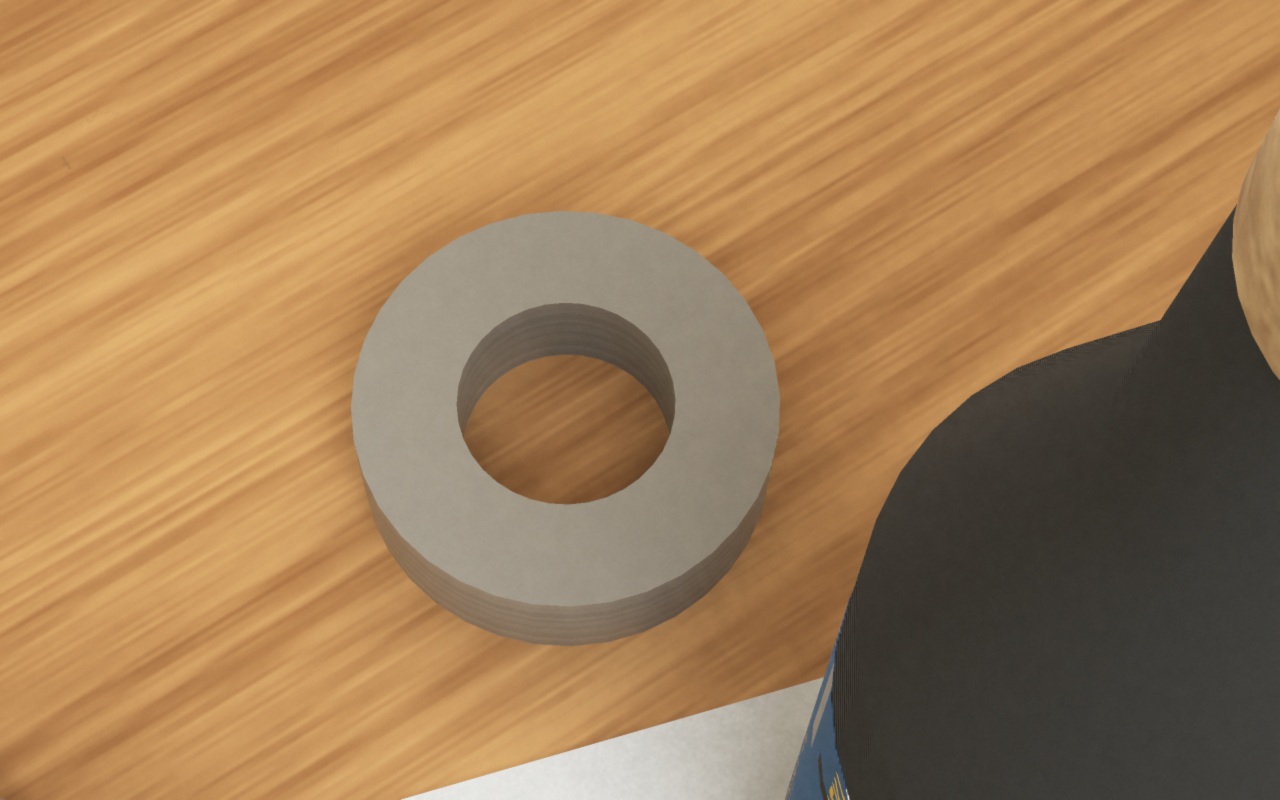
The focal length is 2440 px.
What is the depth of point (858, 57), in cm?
40.2
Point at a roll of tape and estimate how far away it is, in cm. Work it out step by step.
Location: (516, 321)
Edges: (565, 211), (565, 645)
Size in pixels = 645 - 211 = 434 px
Actual size ≈ 6.5 cm
Depth = focal length · actual size / size in pixels = 2440 · 6.5 / 434 = 36.5 cm
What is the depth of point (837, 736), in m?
0.236
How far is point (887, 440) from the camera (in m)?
0.375
